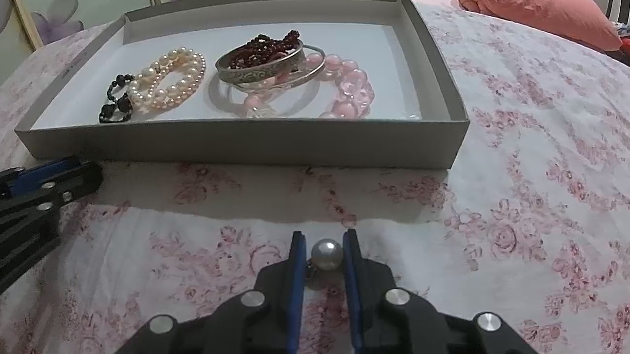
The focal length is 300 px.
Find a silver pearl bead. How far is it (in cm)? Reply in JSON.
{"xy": [326, 252], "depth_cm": 12.0}
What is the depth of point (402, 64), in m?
0.220
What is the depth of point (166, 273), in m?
0.120
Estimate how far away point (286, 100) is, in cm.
19.0
